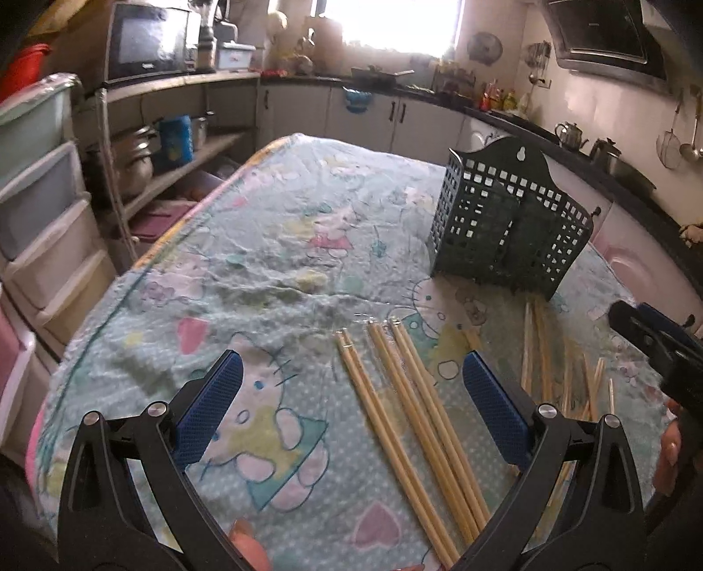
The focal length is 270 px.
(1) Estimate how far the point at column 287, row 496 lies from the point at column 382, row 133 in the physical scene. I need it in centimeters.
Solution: 170.7 cm.
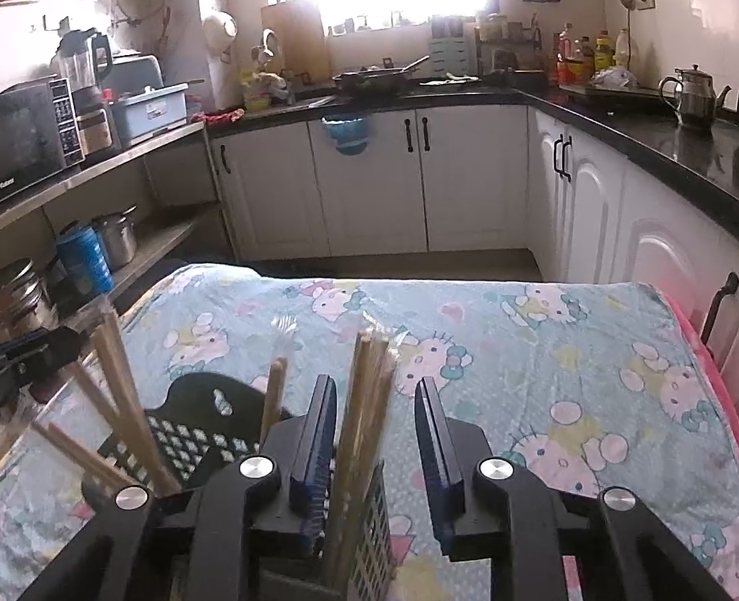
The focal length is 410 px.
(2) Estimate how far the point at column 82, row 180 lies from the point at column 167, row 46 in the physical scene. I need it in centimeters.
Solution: 110.4 cm.
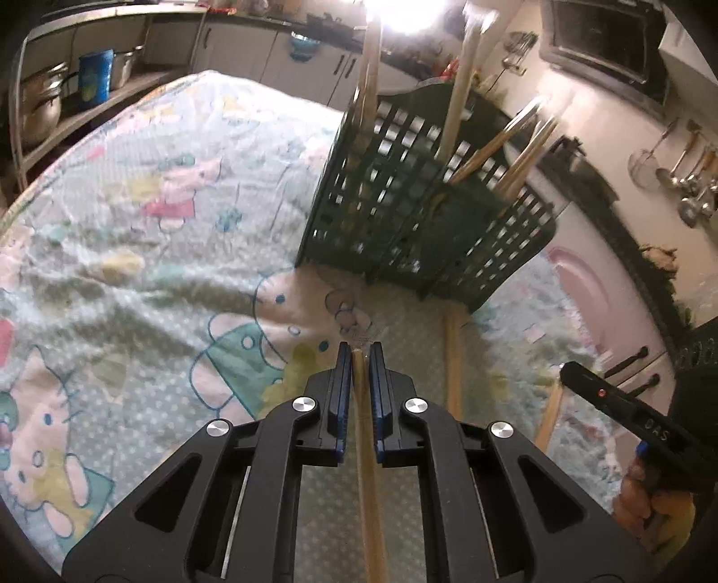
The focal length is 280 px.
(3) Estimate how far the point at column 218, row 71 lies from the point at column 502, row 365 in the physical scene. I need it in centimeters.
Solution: 171.9 cm.
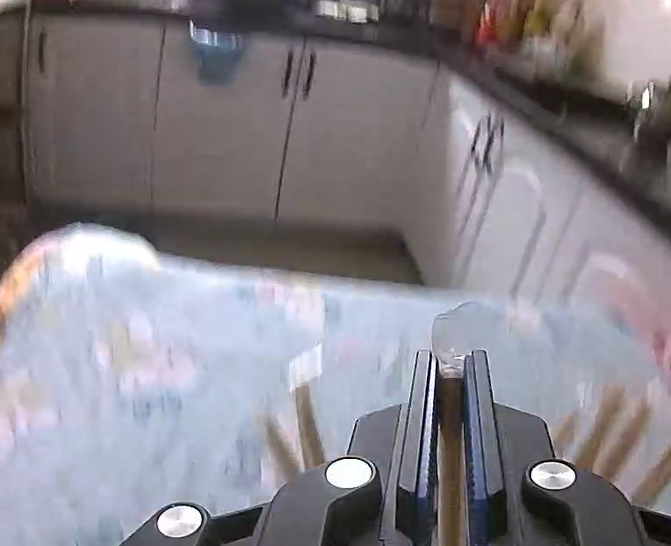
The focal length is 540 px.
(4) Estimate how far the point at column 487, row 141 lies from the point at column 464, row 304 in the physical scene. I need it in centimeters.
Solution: 69.2 cm.
